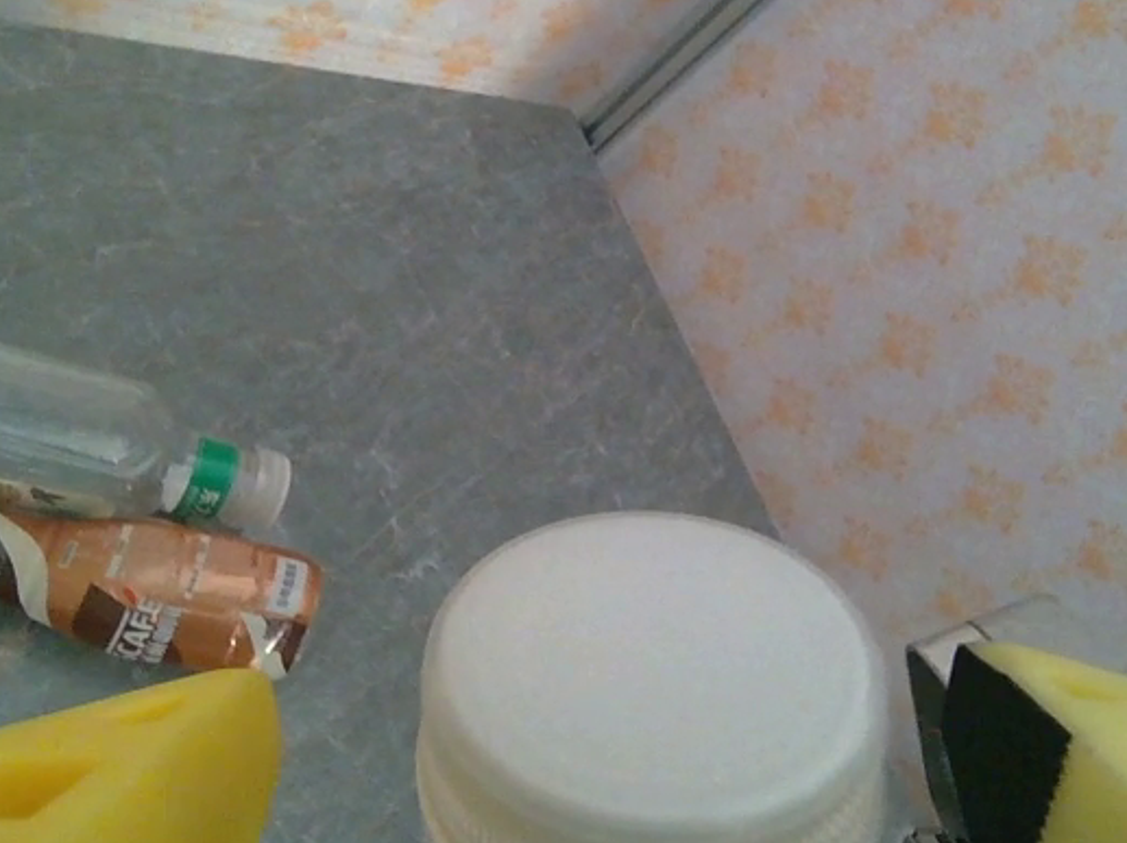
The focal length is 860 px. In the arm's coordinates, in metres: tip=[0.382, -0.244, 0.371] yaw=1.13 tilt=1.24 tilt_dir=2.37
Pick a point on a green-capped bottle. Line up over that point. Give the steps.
Green-capped bottle: pixel (64, 434)
Spot straight below the gripper: below the image
Gap right in the image: about -0.035 m
Gap up in the image: about 0.164 m
Image right, in the arm's axes = (cos(yaw), sin(yaw)) = (cos(1.13), sin(1.13)) = (0.427, 0.904)
Image up, in the arm's axes = (-sin(yaw), cos(yaw)) = (-0.904, 0.427)
Move = gap right * image right + gap up * image up = -0.035 * (0.427, 0.904) + 0.164 * (-0.904, 0.427) = (-0.163, 0.038) m
Target = tip + move = (0.382, -0.244) + (-0.163, 0.038) = (0.219, -0.206) m
Distance to move = sqrt((-0.163)^2 + 0.038^2) = 0.167 m
Already lined up (within 0.02 m)? 0.167 >= 0.02, so no
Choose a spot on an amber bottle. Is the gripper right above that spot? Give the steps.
Amber bottle: pixel (129, 587)
Spot straight below the gripper: below the image
Gap right in the image: about 0.009 m
Gap up in the image: about 0.109 m
Image right, in the arm's axes = (cos(yaw), sin(yaw)) = (cos(1.13), sin(1.13)) = (0.427, 0.904)
Image up, in the arm's axes = (-sin(yaw), cos(yaw)) = (-0.904, 0.427)
Move = gap right * image right + gap up * image up = 0.009 * (0.427, 0.904) + 0.109 * (-0.904, 0.427) = (-0.095, 0.055) m
Target = tip + move = (0.382, -0.244) + (-0.095, 0.055) = (0.287, -0.189) m
Distance to move = sqrt((-0.095)^2 + 0.055^2) = 0.110 m
Lined up (within 0.02 m)? 0.110 >= 0.02, so no
